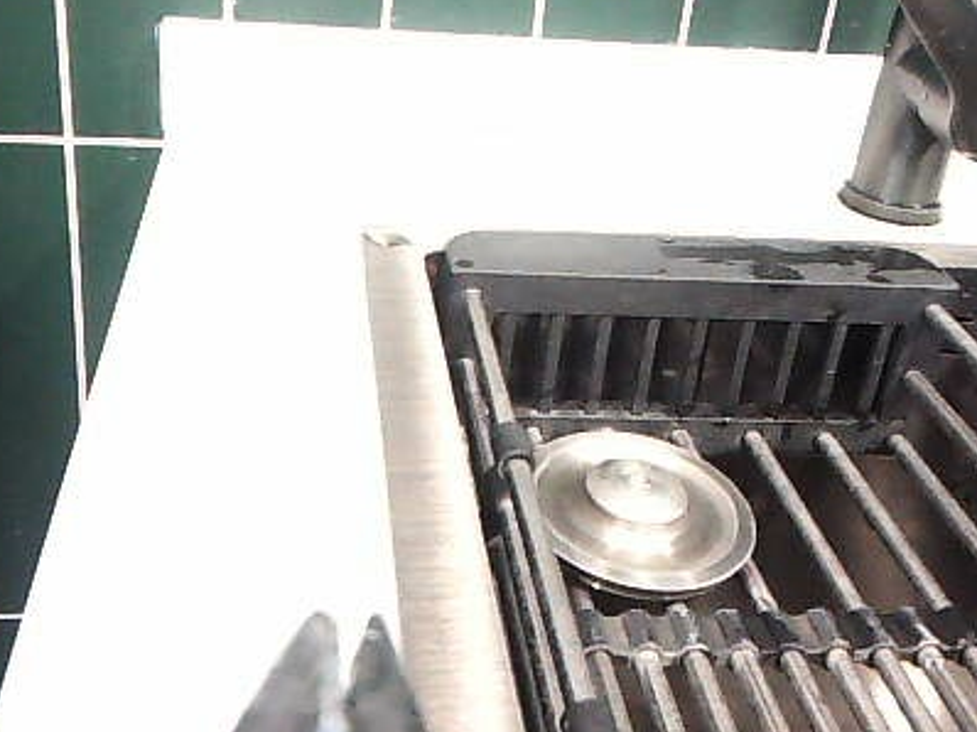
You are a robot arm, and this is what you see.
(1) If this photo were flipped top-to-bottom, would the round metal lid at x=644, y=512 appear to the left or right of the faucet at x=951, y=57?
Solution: Left
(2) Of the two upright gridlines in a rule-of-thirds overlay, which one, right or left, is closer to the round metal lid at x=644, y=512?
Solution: Right
